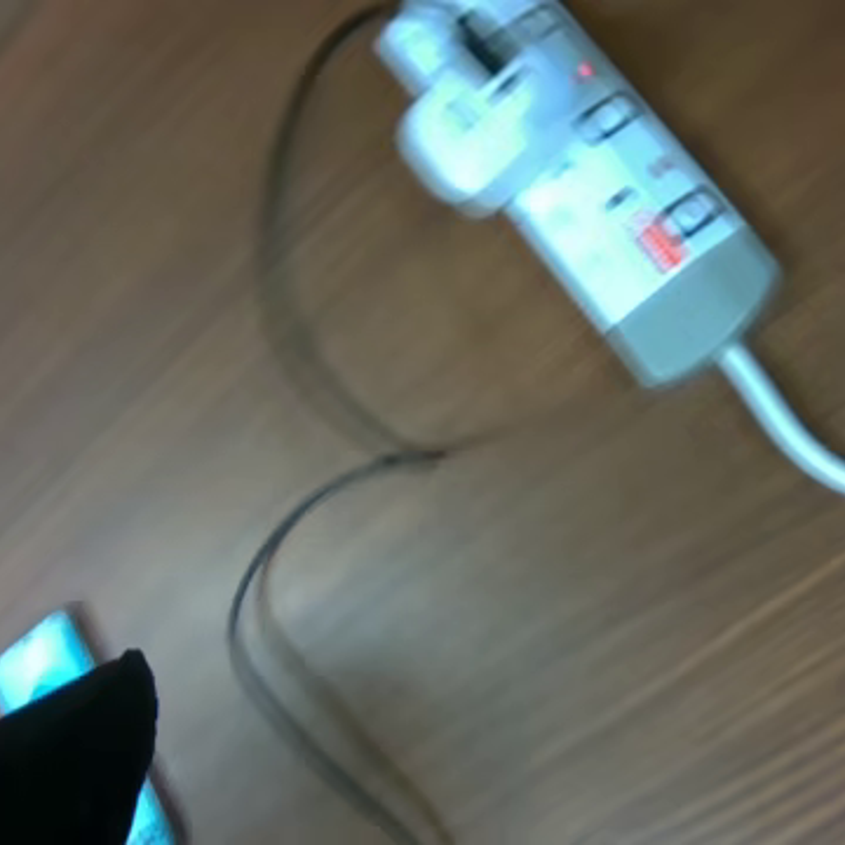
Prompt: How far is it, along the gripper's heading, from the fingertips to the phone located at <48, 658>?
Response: 0.25 meters

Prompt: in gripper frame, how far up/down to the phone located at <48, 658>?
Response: down by 0.22 meters

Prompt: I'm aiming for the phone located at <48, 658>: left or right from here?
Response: left

